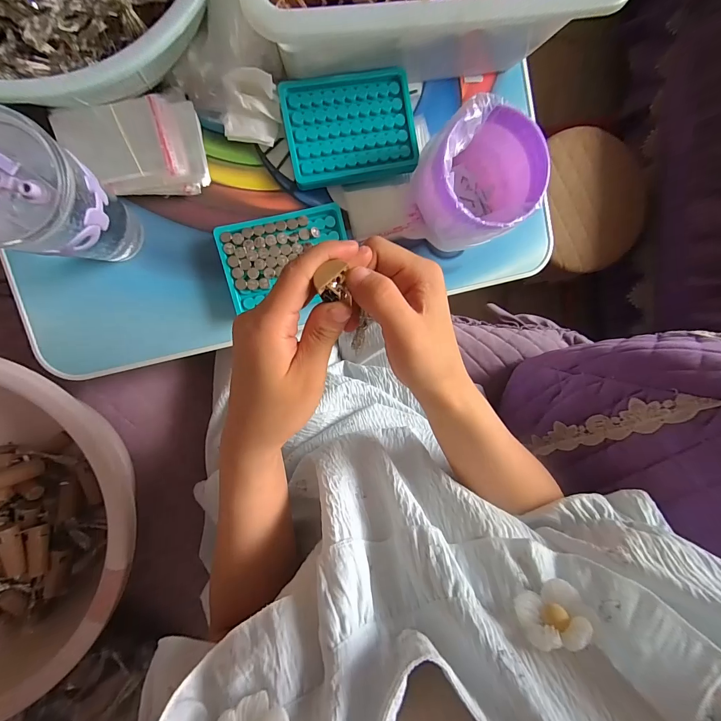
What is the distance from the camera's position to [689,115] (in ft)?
2.038

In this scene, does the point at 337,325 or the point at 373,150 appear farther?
the point at 373,150

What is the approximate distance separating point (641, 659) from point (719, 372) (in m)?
0.243

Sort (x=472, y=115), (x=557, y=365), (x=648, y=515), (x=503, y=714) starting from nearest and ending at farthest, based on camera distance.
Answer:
(x=503, y=714)
(x=648, y=515)
(x=472, y=115)
(x=557, y=365)

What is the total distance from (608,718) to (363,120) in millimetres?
461

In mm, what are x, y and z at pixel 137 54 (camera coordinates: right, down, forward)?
(-166, -228, 257)

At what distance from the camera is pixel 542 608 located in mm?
190

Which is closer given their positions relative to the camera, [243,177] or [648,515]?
[648,515]

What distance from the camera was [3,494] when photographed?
1.208 ft

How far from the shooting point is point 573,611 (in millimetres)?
187

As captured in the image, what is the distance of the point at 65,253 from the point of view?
0.860 ft

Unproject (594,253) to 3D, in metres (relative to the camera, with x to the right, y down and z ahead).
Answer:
(0.466, -0.215, 0.698)

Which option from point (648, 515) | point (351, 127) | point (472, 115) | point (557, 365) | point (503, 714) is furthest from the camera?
point (557, 365)

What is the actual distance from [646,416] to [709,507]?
76mm

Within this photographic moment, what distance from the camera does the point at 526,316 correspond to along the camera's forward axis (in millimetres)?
627

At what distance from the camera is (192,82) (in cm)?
32.4

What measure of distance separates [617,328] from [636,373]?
2.076 ft

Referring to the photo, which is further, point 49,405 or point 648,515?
point 49,405

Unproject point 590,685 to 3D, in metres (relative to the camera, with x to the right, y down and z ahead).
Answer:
(0.107, 0.152, 0.166)

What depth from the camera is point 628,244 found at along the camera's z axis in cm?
71.3

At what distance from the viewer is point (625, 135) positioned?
852 millimetres

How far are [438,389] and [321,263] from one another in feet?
0.325

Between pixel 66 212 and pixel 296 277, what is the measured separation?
18.3cm
